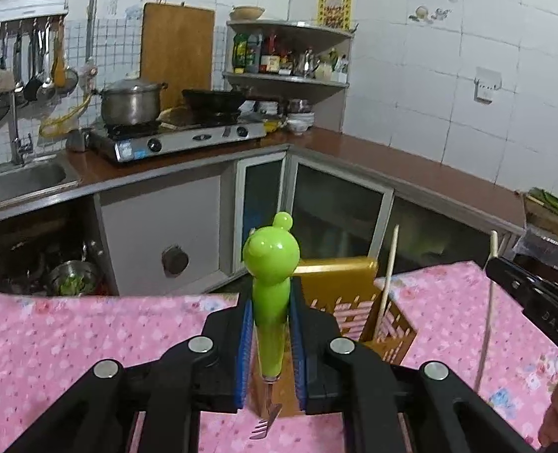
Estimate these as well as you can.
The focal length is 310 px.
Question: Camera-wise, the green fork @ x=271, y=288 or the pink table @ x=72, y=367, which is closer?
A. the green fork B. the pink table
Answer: A

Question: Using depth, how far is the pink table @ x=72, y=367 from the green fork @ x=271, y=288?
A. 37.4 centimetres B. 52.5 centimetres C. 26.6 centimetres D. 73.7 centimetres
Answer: A

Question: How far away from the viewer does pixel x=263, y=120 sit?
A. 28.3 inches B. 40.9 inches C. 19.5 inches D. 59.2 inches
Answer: D

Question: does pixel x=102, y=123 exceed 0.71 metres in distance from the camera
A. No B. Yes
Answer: B

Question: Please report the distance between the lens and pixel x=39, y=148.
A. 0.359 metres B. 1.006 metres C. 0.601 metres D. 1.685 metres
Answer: B

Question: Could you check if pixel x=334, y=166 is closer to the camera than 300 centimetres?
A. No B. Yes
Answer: B

